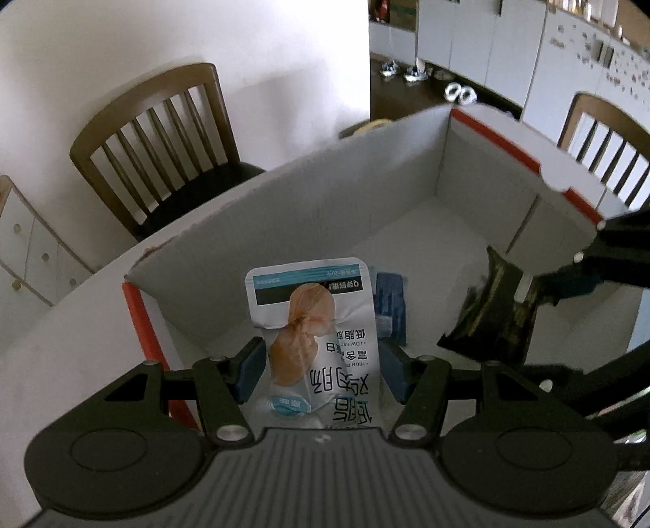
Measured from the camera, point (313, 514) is 38 mm away.
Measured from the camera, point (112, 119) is 561 mm away.
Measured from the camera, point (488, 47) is 1335 mm away.
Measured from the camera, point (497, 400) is 64 mm away.
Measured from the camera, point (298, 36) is 754 mm away.
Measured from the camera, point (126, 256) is 297 mm away.
